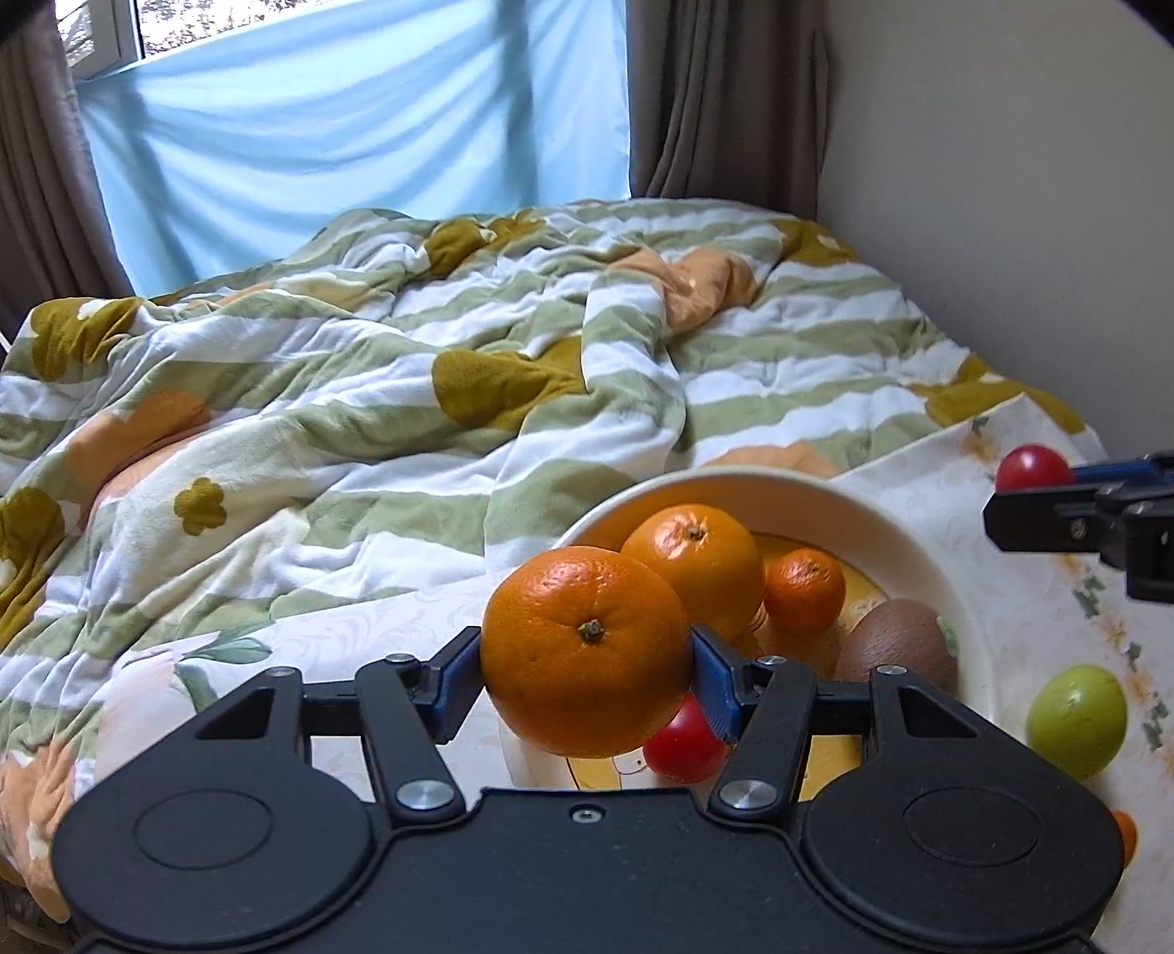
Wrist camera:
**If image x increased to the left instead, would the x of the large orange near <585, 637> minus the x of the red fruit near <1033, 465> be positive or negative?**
positive

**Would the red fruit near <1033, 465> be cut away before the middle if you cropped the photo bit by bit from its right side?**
yes

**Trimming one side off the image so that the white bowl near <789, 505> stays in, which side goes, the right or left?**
left

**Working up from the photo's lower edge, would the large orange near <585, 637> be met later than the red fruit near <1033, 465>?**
no

